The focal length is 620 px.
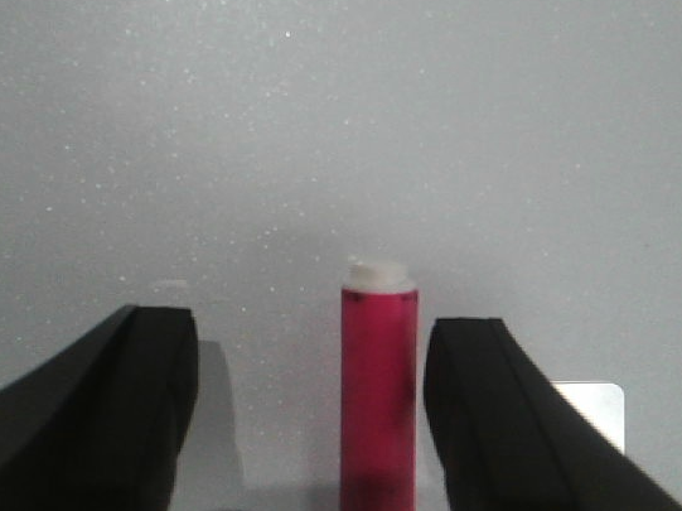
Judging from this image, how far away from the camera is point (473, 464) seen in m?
0.085

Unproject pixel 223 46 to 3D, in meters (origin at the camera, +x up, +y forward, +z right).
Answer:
(0.045, 0.130, -0.025)

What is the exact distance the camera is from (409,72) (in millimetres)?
133

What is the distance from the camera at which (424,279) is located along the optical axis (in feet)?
0.446

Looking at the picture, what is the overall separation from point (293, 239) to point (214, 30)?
4.8 centimetres

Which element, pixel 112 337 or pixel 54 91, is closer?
pixel 112 337

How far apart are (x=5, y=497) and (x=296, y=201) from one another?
0.082 m

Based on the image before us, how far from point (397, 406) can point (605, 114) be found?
0.077 metres

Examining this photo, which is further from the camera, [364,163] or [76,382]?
[364,163]

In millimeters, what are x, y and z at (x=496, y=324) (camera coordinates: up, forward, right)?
(-12, 113, 28)

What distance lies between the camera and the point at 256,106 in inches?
5.18

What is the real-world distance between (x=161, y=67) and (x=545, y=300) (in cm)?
9.7

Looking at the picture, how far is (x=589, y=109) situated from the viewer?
0.136 meters

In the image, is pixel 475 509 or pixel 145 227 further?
pixel 145 227

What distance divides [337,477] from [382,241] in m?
0.052

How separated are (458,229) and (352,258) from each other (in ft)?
0.079

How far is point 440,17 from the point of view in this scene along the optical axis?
13.3 cm

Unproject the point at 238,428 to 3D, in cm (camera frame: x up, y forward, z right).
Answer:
(-3.7, 13.6, -2.2)

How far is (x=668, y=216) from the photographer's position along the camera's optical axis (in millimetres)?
138

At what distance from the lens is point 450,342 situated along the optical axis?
0.107 metres

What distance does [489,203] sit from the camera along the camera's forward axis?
0.136 meters
